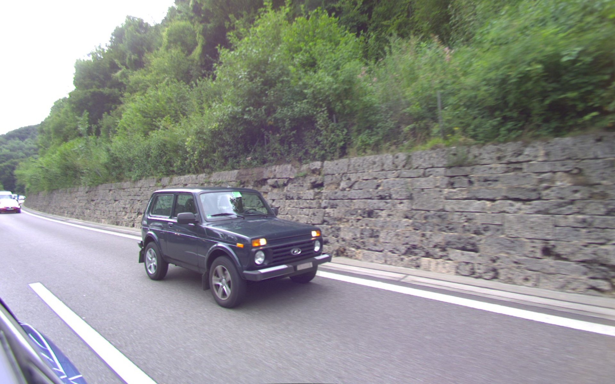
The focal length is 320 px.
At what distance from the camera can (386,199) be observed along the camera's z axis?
6.49 metres

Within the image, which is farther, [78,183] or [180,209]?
[78,183]

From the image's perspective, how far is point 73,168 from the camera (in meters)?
24.5

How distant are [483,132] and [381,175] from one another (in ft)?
6.48

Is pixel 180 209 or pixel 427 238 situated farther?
pixel 180 209

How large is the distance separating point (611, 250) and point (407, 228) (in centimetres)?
277

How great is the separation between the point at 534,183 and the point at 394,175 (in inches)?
90.6

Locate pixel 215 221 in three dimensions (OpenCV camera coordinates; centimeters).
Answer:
(-152, 53, 557)

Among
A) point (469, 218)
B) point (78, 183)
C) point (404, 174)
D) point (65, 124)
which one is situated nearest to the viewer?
point (469, 218)

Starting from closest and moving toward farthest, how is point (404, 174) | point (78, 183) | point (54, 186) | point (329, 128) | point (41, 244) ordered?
point (404, 174), point (329, 128), point (41, 244), point (78, 183), point (54, 186)

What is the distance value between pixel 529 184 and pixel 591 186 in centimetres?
71

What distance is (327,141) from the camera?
8.05 meters

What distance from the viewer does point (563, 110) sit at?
5236 millimetres

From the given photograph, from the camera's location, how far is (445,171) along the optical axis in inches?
229

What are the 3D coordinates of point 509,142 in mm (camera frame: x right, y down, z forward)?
(3418, -782, 5290)

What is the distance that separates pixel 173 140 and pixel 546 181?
12.3 metres

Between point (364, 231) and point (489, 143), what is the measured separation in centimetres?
277

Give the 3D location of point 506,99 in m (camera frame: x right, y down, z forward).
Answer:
(3.49, -1.52, 5.48)

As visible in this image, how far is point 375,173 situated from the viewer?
6.80 metres

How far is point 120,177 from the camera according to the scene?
17.7 metres

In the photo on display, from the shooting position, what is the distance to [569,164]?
15.4 ft

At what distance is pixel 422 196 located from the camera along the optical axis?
6006mm

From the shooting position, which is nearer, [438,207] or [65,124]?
[438,207]
